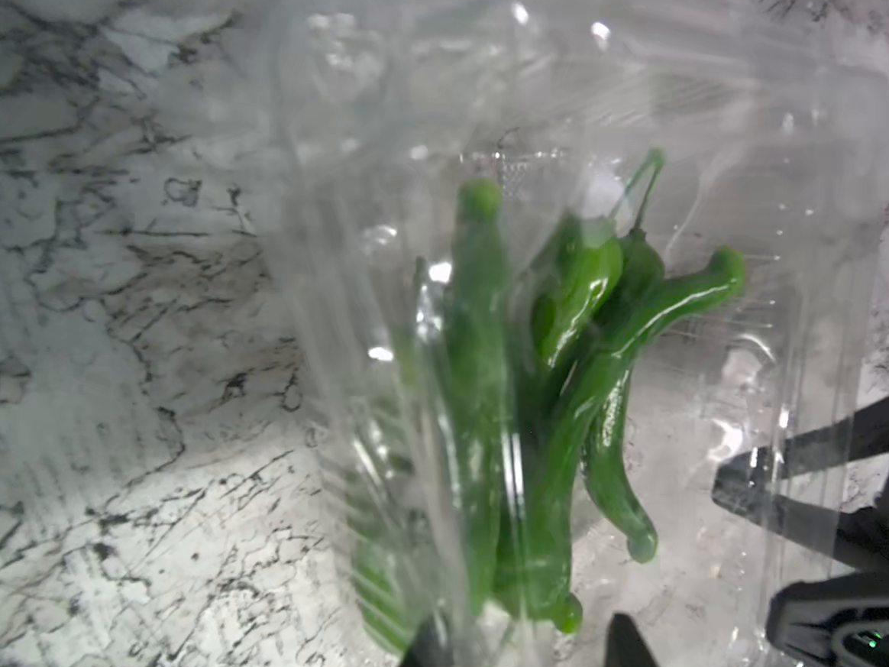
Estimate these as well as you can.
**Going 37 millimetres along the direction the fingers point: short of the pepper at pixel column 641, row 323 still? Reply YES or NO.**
YES

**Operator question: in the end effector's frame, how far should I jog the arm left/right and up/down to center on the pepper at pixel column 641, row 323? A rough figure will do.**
Right 0.03 metres; up 0.03 metres

